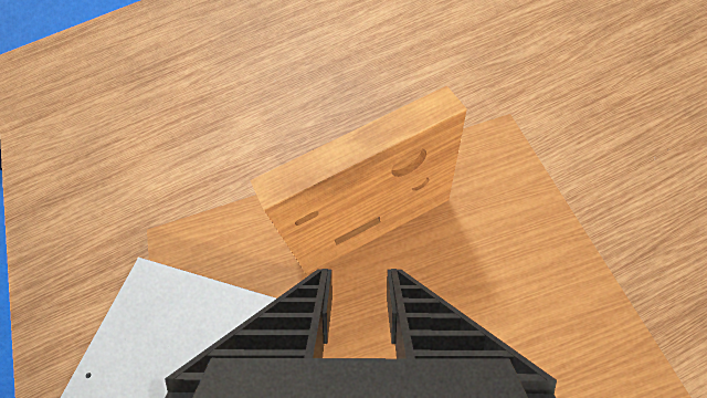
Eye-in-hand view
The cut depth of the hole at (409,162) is 6mm.
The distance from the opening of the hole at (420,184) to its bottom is 3mm.
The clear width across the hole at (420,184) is 16mm.
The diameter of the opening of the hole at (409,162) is 28mm.
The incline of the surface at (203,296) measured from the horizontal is 0°.
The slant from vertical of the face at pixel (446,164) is 0°.
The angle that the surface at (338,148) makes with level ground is 0°.
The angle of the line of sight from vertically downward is 29°.
